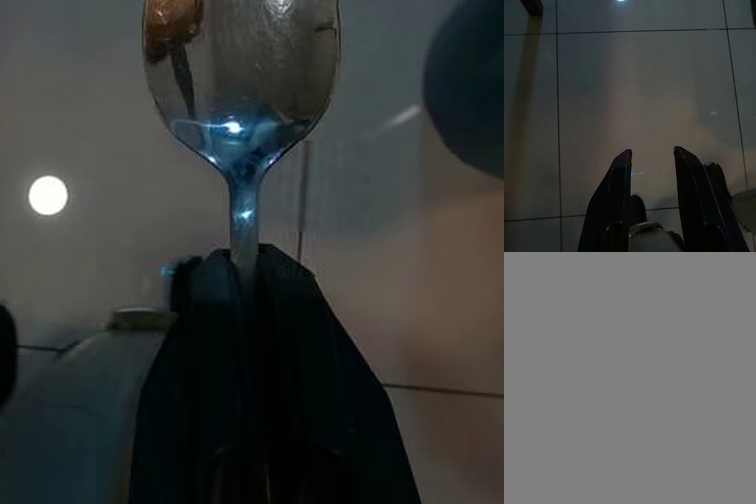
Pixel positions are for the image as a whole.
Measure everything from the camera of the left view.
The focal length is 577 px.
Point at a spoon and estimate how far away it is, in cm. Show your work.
Location: (239, 40)
Edge pixels: (145, 71), (336, 71)
Span in pixels = 336 - 145 = 191 px
Physical span ~ 3.9 cm
Depth = focal length * physical span / span in pixels = 577 * 3.9 / 191 = 11.8 cm
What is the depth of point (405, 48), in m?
0.615
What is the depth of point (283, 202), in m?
0.623
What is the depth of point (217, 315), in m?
0.082
